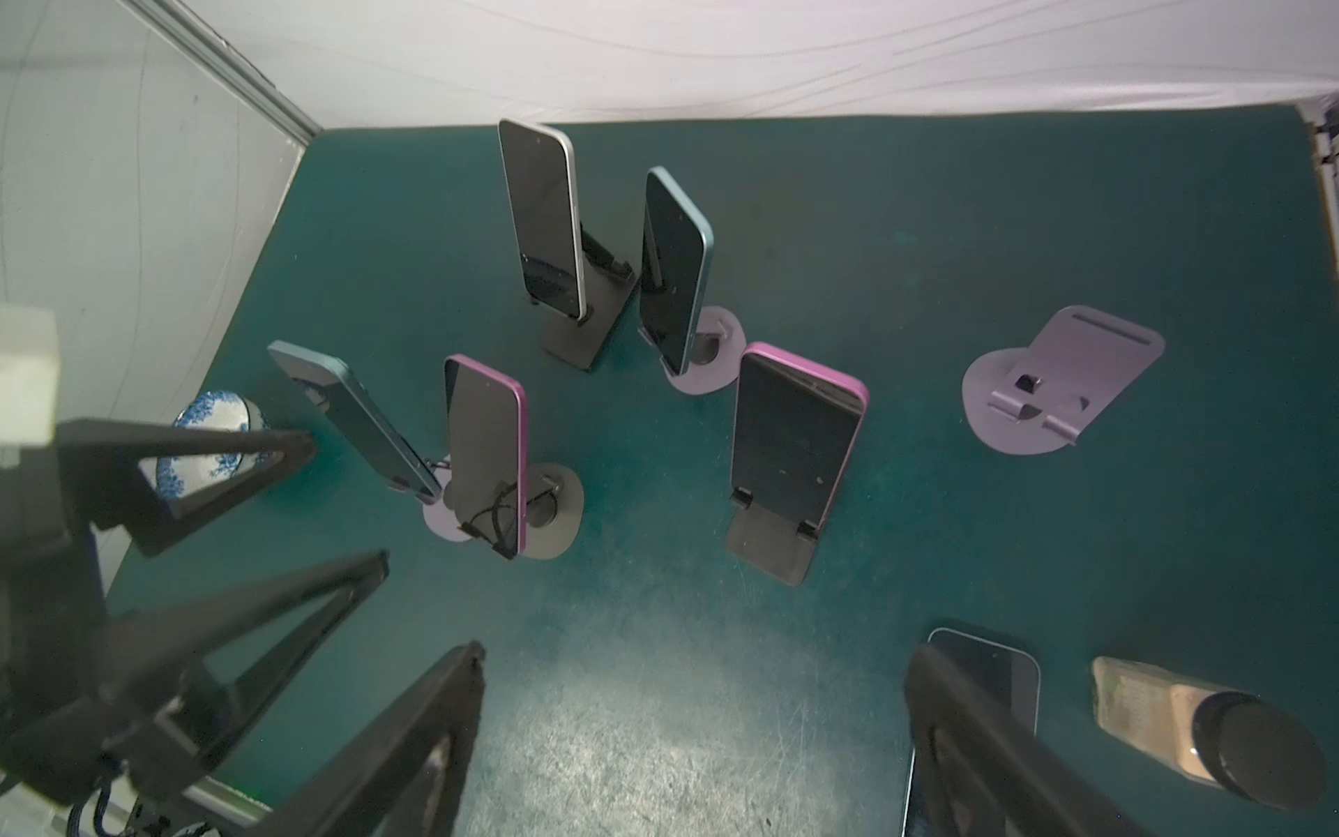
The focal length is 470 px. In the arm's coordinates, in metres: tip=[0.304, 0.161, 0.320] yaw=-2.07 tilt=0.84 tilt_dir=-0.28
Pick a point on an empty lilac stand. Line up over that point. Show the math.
Empty lilac stand: at (1065, 377)
Spot straight below the gripper: (779, 605)
Offset right in the image ≈ 0.199 m
Offset up in the image ≈ 0.132 m
Image right, in the arm's axes = (cos(yaw), sin(yaw)) = (cos(-2.07), sin(-2.07)) = (-0.479, -0.878)
Image up, in the arm's axes = (-sin(yaw), cos(yaw)) = (0.878, -0.479)
Move = offset right · image right + offset up · image up = 0.199 · (-0.479, -0.878) + 0.132 · (0.878, -0.479) = (0.021, -0.238) m
Target = tip + move = (0.304, 0.161) + (0.021, -0.238) = (0.325, -0.077) m
Distance to move = √(0.021² + (-0.238)²) = 0.239 m
Lined up to begin with (within 0.02 m)? 0.239 ≥ 0.02, so no
